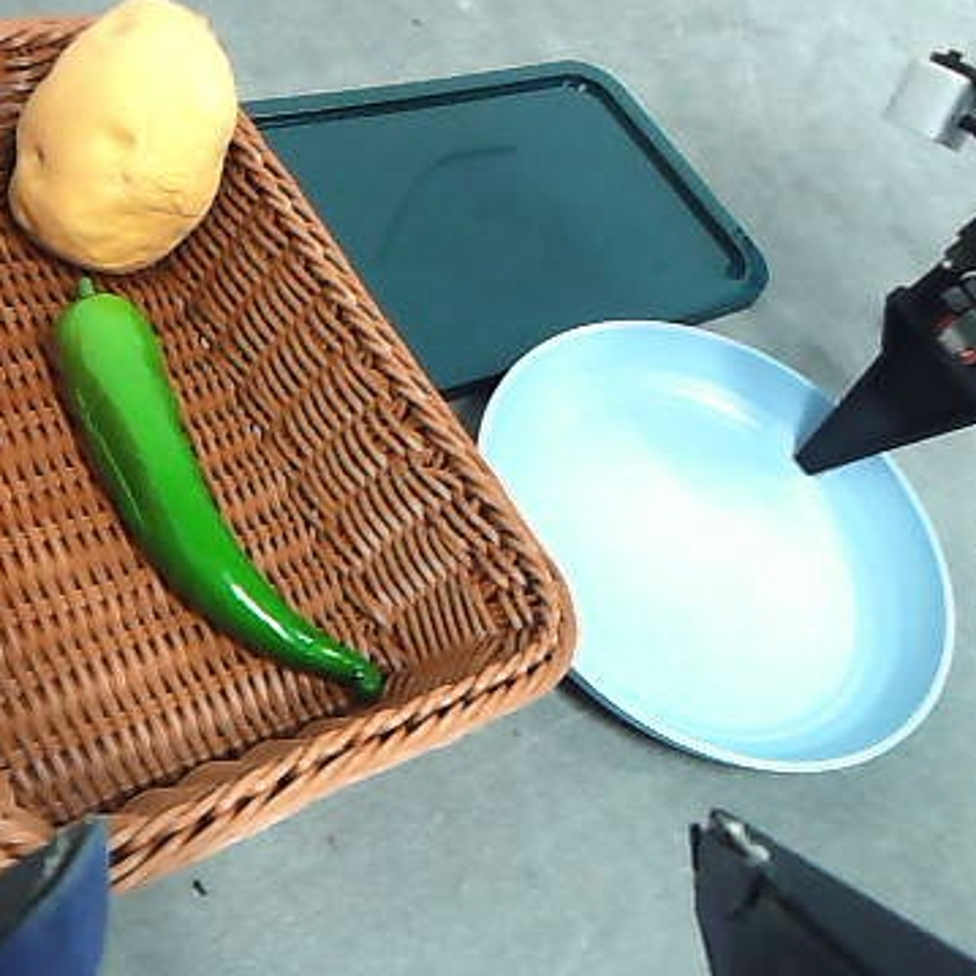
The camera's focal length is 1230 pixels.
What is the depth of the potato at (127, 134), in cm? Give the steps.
True span ~ 6.6 cm
Edge pixels: (25, 105), (223, 161)
Apparent span = sqrt((223 - 25)**2 + (161 - 105)**2) = 206 px
Distance = focal length * true span / apparent span = 1230 * 6.6 / 206 = 39.4 cm
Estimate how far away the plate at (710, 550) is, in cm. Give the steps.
True span ~ 19.6 cm
Edge pixels: (641, 322), (820, 771)
Apparent span = sqrt((820 - 641)**2 + (771 - 322)**2) = 483 px
Distance = focal length * true span / apparent span = 1230 * 19.6 / 483 = 49.9 cm
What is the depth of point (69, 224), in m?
0.408
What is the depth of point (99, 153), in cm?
39.3
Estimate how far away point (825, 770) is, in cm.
45.4
